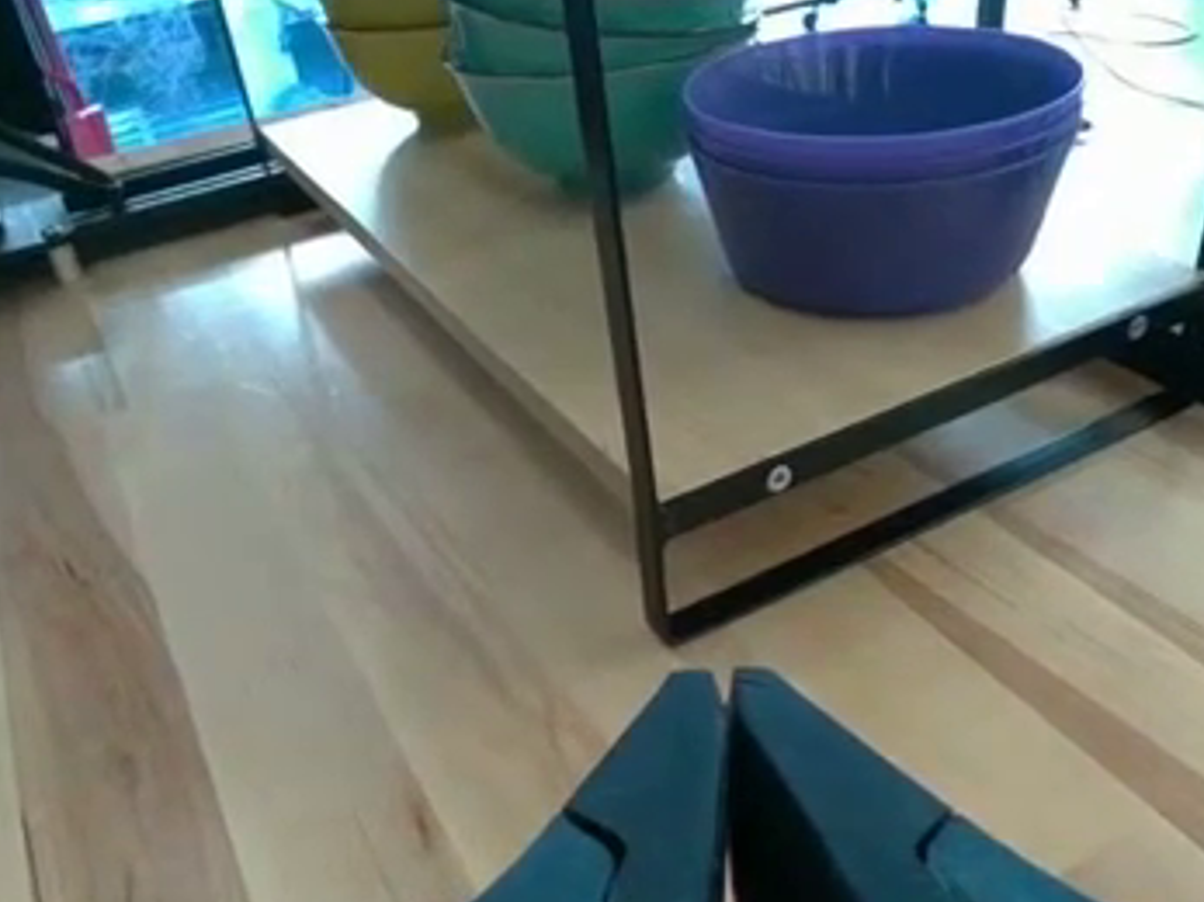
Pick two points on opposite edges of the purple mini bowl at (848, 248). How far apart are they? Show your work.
Physical size ≈ 9.3 cm
Edge pixels: (717, 231), (1039, 228)
Size in the image = √((1039 - 717)² + (231 - 228)²) = 322 px
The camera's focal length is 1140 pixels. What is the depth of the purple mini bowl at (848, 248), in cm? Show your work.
Distance = focal length · physical size / size in the image = 1140 · 9.3 / 322 = 32.9 cm
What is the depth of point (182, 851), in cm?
26.1
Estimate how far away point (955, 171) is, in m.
0.296
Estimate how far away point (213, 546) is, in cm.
35.7
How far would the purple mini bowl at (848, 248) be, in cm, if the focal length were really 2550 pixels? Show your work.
Distance = focal length · physical size / size in the image = 2550 · 9.3 / 322 = 73.6 cm
